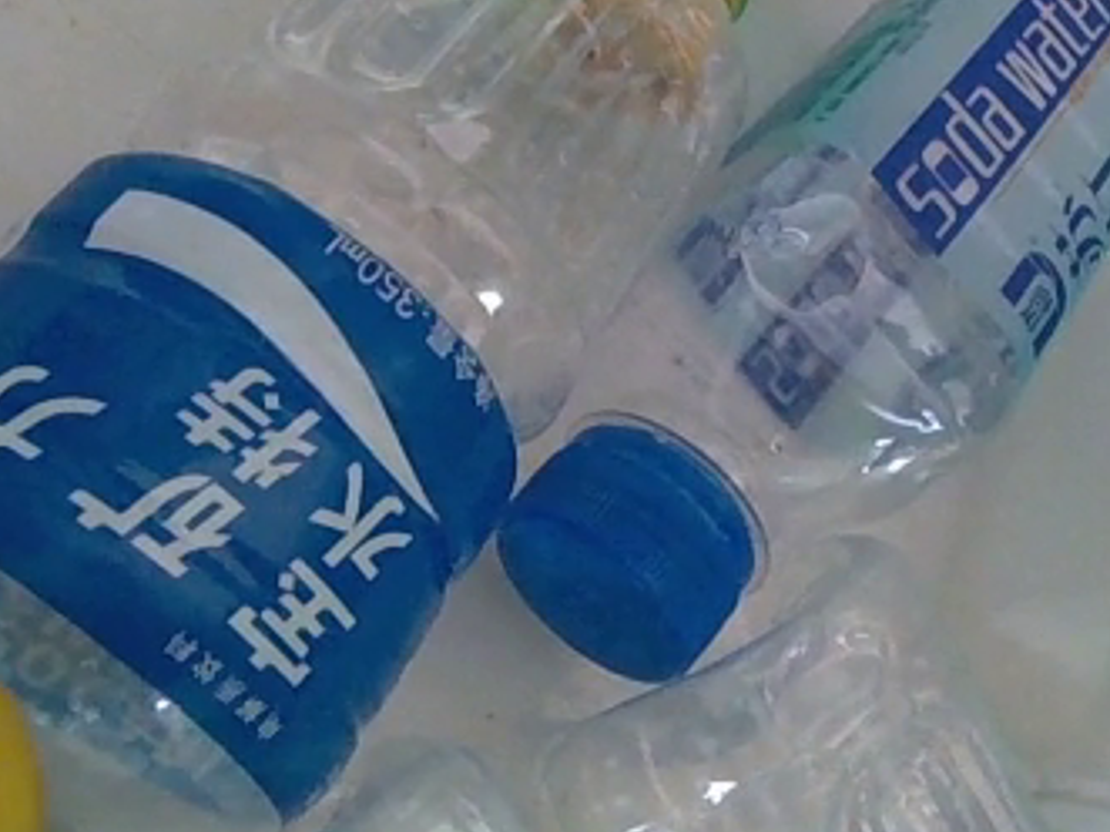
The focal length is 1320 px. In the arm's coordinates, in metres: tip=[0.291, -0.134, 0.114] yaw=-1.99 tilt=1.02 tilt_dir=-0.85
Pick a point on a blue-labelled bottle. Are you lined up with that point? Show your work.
Blue-labelled bottle: pixel (149, 528)
Spot straight below the gripper: (427, 783)
Error right in the picture ≈ -0.031 m
Error up in the picture ≈ 0.019 m
Picture right, in the arm's axes = (cos(yaw), sin(yaw)) = (cos(-1.99), sin(-1.99)) = (-0.407, -0.913)
Picture up, in the arm's axes = (-sin(yaw), cos(yaw)) = (0.913, -0.407)
Move = error right * picture right + error up * picture up = -0.031 * (-0.407, -0.913) + 0.019 * (0.913, -0.407) = (0.030, 0.021) m
Target = tip + move = (0.291, -0.134) + (0.030, 0.021) = (0.321, -0.113) m
Distance to move = sqrt(0.030^2 + 0.021^2) = 0.037 m
Lined up (within 0.02 m)? 0.037 >= 0.02, so no
